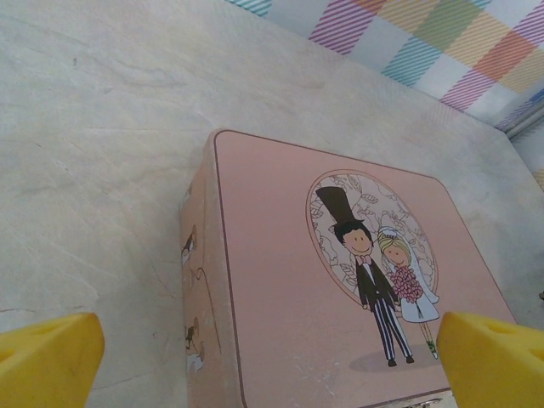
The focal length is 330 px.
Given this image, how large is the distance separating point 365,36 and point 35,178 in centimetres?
57.9

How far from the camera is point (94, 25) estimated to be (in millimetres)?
350

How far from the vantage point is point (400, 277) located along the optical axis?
227 mm

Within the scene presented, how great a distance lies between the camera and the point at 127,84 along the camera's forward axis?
0.325 meters

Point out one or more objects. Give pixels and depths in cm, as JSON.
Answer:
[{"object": "lid", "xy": [340, 281], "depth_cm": 20.0}]

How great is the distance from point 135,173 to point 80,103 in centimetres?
8.4

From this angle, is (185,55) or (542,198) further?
(542,198)

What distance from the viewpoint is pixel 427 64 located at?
0.665 m

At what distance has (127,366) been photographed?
20.0 centimetres

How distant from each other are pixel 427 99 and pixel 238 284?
2.233 ft

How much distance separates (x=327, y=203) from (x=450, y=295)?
0.371 feet

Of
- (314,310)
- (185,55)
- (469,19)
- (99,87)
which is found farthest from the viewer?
(469,19)

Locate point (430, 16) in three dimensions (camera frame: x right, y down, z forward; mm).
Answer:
(290, -335, 586)

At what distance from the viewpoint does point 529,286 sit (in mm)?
471

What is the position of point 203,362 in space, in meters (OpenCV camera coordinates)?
(-0.035, 0.088, 0.185)

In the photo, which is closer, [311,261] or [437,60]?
[311,261]

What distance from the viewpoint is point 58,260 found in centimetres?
21.4

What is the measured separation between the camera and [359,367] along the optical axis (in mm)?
175
